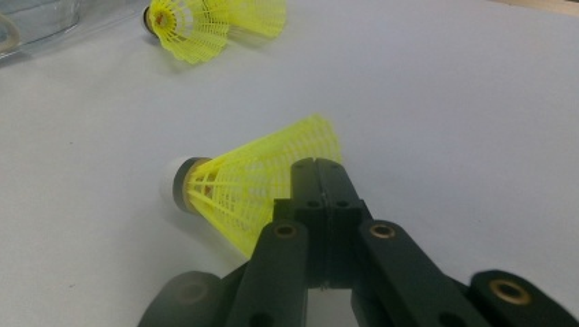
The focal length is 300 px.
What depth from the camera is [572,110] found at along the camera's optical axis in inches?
7.36

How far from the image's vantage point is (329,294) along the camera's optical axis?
10.3 centimetres

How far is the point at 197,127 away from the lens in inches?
7.44

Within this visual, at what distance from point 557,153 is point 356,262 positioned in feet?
0.525

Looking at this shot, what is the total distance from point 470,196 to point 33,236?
0.215 meters

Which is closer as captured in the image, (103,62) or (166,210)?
(166,210)

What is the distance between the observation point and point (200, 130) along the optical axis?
0.613ft

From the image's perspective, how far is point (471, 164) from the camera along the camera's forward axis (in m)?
0.161

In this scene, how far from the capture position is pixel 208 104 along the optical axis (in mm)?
204

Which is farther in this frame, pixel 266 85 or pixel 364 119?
pixel 266 85

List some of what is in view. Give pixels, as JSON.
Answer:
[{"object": "yellow mesh skirt", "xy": [263, 179]}]

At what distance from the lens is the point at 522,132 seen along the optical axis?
176 mm

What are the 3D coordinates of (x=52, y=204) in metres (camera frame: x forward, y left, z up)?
(0.154, 0.124, -0.022)

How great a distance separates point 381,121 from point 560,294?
4.55 inches

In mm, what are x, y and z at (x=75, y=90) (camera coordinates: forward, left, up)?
(220, 160, 54)

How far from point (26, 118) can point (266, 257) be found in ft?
0.748

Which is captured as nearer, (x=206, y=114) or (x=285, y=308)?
(x=285, y=308)

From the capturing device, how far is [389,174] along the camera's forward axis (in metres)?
0.159
